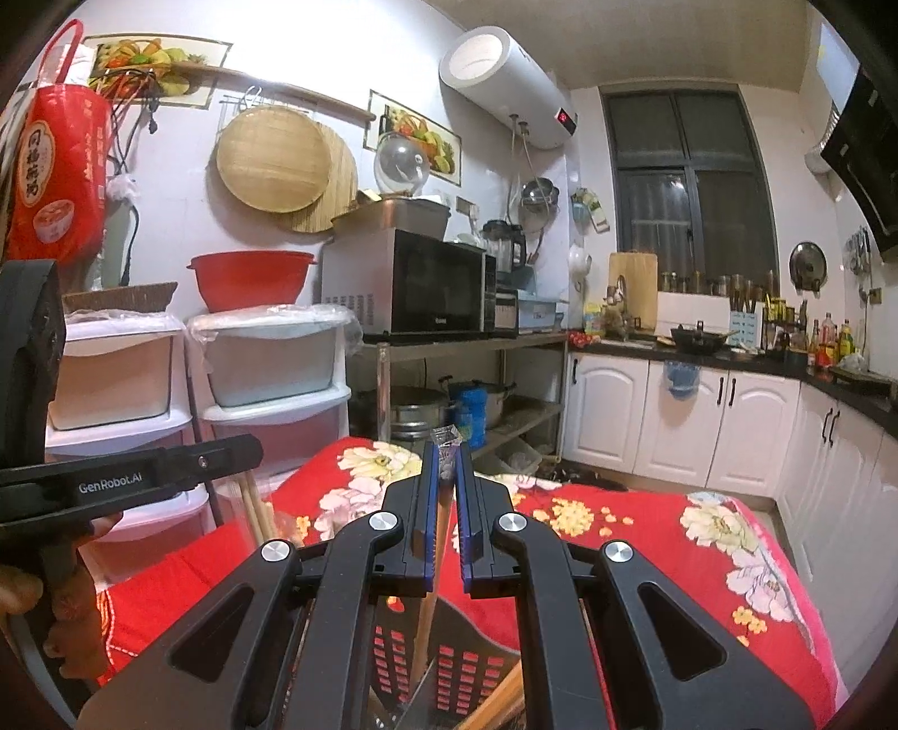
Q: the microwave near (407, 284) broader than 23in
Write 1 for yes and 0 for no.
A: 0
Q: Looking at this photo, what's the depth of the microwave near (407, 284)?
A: Roughly 82.1cm.
